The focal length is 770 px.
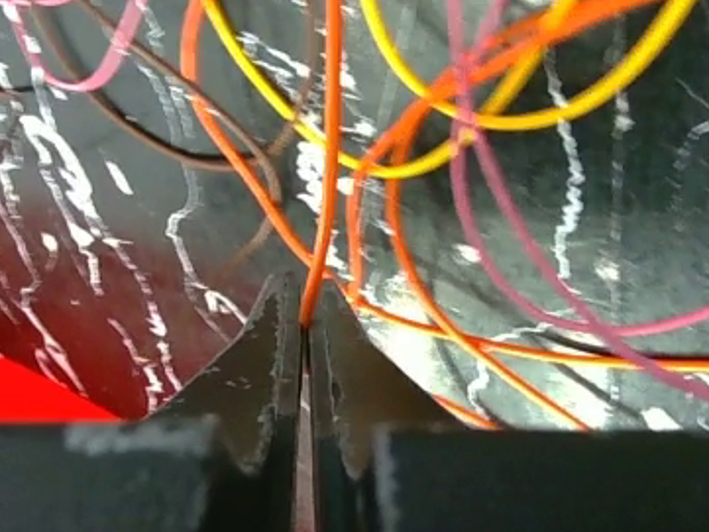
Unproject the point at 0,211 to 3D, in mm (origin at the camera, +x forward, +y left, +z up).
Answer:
(255, 121, 19)

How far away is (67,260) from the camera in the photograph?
24.9 cm

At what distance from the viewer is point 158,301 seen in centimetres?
23.2

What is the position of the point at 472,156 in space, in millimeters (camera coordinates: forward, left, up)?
(140, -21, 20)

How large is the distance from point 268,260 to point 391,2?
0.263 feet

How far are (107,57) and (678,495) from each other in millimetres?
172

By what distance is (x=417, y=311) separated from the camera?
6.79 inches

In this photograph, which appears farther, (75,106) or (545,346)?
(75,106)

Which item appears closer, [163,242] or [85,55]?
[85,55]

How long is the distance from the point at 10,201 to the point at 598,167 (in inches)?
7.63

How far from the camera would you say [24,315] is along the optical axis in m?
0.295

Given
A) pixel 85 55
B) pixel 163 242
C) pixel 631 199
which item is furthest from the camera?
pixel 163 242

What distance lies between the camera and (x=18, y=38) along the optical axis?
0.192m

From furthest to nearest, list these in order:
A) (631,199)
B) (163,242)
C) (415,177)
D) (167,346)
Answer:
(167,346) > (163,242) > (415,177) > (631,199)

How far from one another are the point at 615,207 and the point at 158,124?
10.8cm

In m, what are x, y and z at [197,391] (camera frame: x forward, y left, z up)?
(0.092, 0.019, -0.015)

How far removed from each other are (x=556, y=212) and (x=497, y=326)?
33mm

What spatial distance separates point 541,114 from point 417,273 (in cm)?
5.3

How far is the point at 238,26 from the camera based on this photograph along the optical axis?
15.0cm

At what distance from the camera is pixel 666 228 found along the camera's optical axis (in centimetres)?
12.8

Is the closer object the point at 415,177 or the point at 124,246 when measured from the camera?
the point at 415,177

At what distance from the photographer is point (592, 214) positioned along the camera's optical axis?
0.134 metres

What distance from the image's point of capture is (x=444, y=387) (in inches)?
7.21
